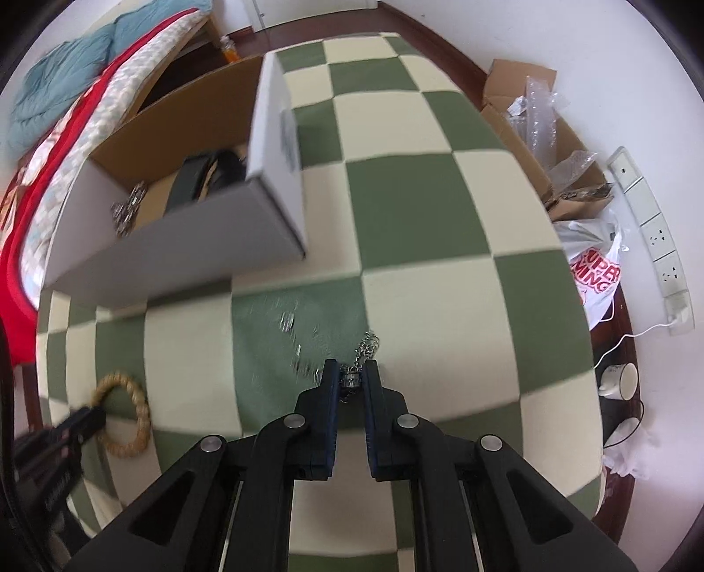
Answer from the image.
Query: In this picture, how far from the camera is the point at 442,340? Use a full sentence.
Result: From the viewpoint of this photo, the point at 442,340 is 12.6 cm away.
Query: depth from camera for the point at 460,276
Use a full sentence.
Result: The camera is separated from the point at 460,276 by 13.3 cm.
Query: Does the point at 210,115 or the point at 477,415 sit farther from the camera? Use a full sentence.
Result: Ranking the point at 210,115 and the point at 477,415 by depth, the farther comes out as the point at 210,115.
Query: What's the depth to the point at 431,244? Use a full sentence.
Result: In camera coordinates, the point at 431,244 has a depth of 13.9 cm.
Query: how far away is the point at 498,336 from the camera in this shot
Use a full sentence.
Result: In this image, the depth of the point at 498,336 is roughly 12.4 cm.
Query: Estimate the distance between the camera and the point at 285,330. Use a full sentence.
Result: The distance from the camera to the point at 285,330 is 13.5 cm.
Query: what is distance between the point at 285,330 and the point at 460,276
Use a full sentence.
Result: The distance of the point at 285,330 from the point at 460,276 is about 9.5 cm.
